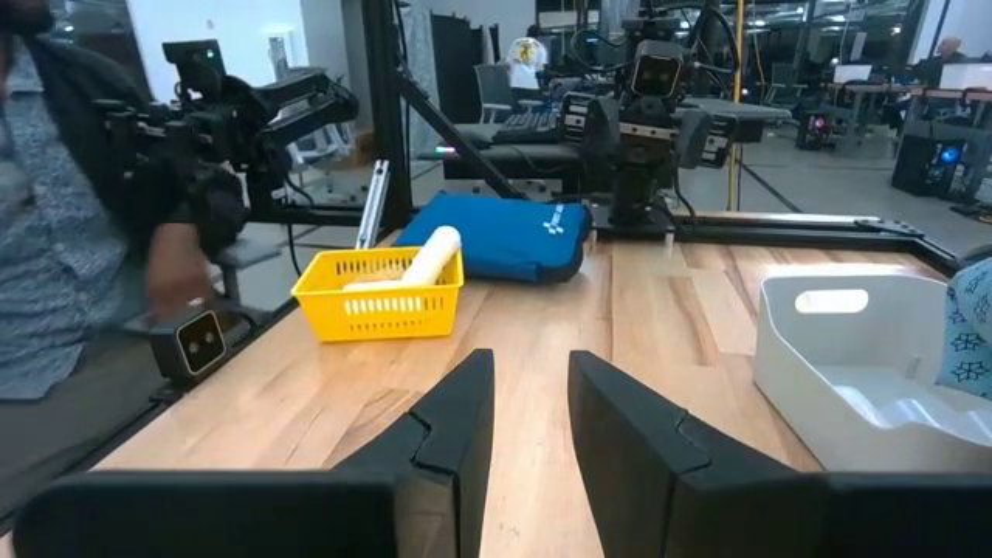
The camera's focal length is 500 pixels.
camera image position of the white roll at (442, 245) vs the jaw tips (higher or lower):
higher
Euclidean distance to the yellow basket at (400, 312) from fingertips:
36.4 cm
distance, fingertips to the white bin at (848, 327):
42.5 cm
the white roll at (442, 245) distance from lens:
51.1 cm
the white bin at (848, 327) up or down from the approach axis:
down
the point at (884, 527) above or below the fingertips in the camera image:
below
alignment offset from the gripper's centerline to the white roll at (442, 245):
6.2 cm to the left, 8.9 cm down
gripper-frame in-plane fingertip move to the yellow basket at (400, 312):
9.5 cm to the left, 13.2 cm down
